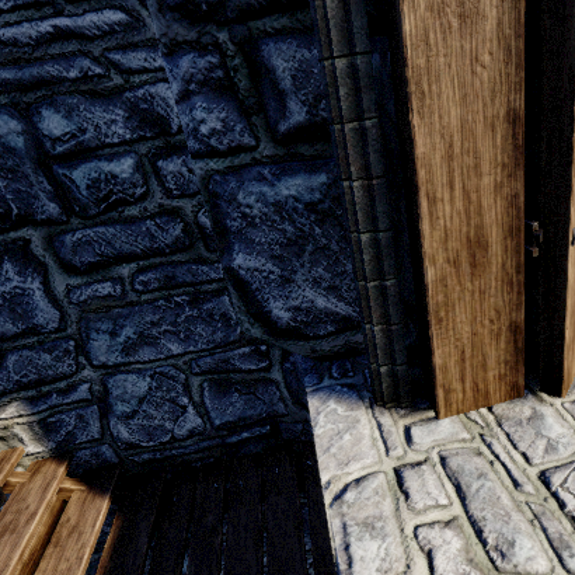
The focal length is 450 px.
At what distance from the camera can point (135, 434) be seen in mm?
4246

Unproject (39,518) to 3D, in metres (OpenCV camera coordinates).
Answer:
(-1.79, 1.69, 3.68)

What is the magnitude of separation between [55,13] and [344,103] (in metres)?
2.55

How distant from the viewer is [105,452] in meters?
4.30

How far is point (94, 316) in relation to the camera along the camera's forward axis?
3.78m

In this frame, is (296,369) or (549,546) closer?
(549,546)

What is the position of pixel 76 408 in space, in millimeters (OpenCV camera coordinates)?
(-1730, 1007, 4104)

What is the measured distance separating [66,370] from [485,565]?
3609 mm

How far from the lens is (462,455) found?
4.94 ft

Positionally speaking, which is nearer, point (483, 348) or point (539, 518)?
point (539, 518)

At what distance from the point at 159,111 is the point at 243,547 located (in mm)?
3205

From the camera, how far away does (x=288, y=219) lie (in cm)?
190

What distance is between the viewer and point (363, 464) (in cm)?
159

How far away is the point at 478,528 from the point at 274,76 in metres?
1.66

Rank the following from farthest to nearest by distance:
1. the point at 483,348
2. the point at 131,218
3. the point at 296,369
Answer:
the point at 296,369 > the point at 131,218 > the point at 483,348

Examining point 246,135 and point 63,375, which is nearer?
point 246,135

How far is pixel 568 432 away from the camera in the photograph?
4.79ft

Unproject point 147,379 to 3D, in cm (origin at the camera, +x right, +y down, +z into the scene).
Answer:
(-114, 77, 404)

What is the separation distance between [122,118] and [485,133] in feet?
8.79

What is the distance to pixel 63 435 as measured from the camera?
420cm

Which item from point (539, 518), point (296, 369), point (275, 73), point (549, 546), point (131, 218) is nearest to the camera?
point (549, 546)

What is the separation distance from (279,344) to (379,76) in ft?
4.17

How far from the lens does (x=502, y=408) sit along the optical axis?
1.64m
